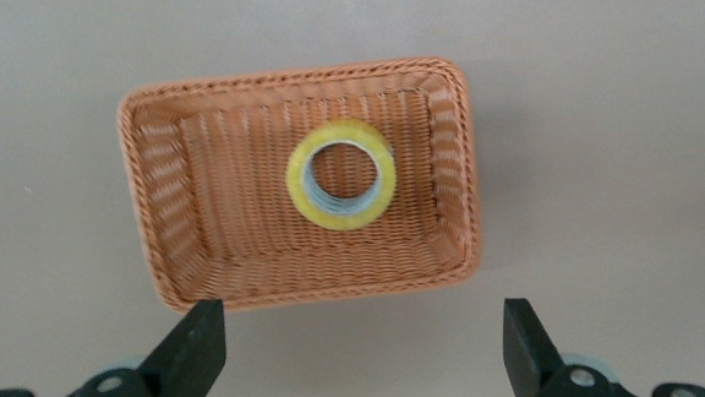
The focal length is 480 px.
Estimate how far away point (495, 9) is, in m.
0.520
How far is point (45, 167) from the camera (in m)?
0.524
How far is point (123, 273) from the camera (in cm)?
55.1
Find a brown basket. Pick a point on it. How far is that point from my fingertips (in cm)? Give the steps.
Where the fingertips would meet: pixel (365, 309), depth ≈ 16.4 cm
Brown basket: pixel (208, 143), depth ≈ 52.7 cm
Forward = object depth − fingertip depth = 52.7 − 16.4 = 36.3 cm
Right of the fingertips ≈ -19.8 cm
Down from the fingertips ≈ -4.7 cm
Straight-line distance = √(forward² + right² + down²) = √(36.3² + (-19.8)² + (-4.7)²) = 41.6 cm
